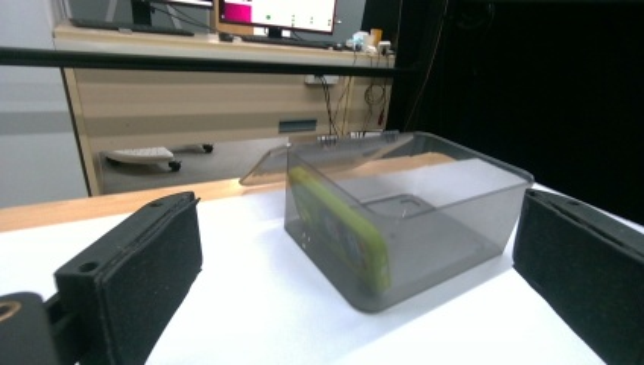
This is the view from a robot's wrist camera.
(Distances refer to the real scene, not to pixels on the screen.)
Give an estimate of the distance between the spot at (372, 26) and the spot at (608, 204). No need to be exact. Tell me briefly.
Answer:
Around 5 feet, point to point.
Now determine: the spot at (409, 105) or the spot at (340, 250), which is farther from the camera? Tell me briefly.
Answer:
The spot at (409, 105) lies farther out.
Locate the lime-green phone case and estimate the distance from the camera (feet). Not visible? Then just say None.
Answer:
(337, 227), 1 foot
